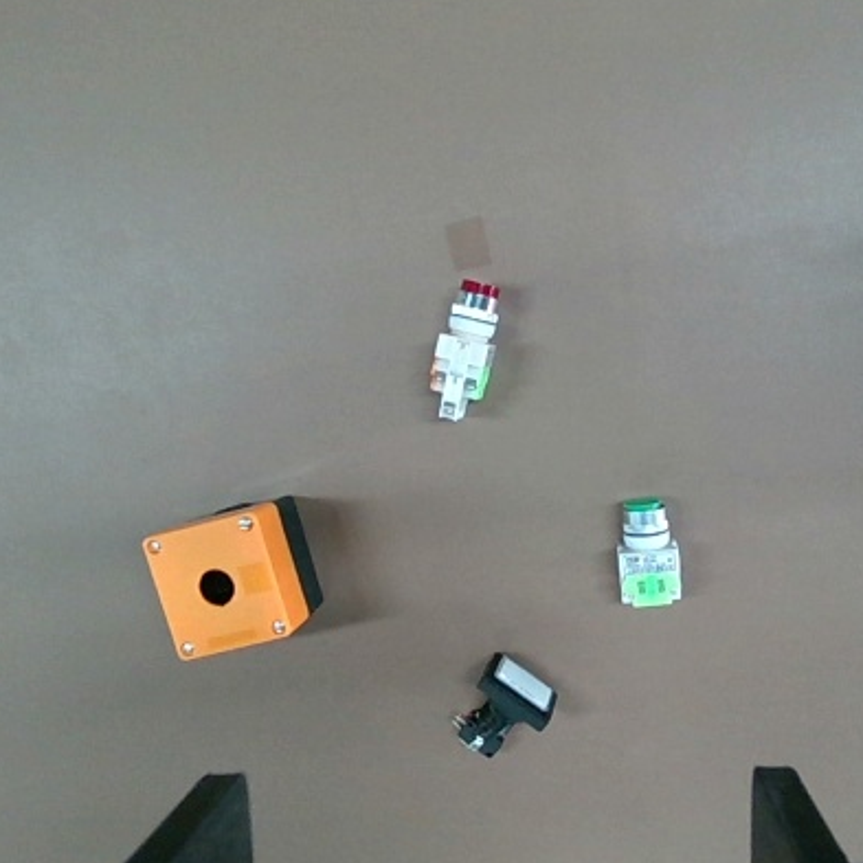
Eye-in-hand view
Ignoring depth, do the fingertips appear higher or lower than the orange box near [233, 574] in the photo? lower
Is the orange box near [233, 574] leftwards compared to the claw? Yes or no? yes
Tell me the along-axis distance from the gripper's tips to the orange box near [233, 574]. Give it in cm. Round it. approximately 32 centimeters
